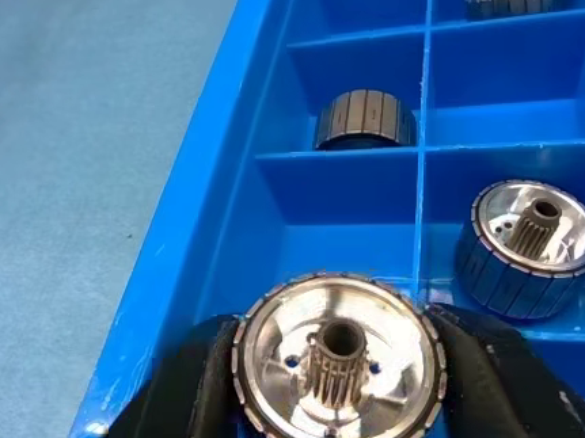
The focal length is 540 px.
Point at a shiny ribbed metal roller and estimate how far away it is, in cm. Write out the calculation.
Position in the image: (531, 243)
Edges: (468, 221), (584, 279)
Size in the image = sqrt((584 - 468)^2 + (279 - 221)^2) = 130 px
Physical size ≈ 3.2 cm
Depth = focal length * physical size / size in the image = 540 * 3.2 / 130 = 13.3 cm
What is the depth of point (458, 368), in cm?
8.7
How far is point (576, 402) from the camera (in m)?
0.069
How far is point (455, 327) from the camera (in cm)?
9.0
